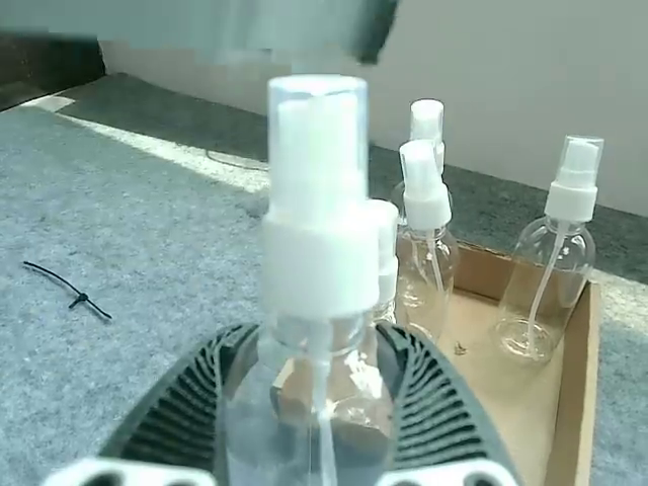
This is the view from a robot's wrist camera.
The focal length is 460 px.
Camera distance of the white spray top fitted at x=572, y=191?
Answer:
roughly 22.9 centimetres
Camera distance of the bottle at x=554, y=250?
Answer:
roughly 24.8 centimetres
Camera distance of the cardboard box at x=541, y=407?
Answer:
roughly 27.1 centimetres
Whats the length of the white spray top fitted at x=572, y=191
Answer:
roughly 4.2 centimetres
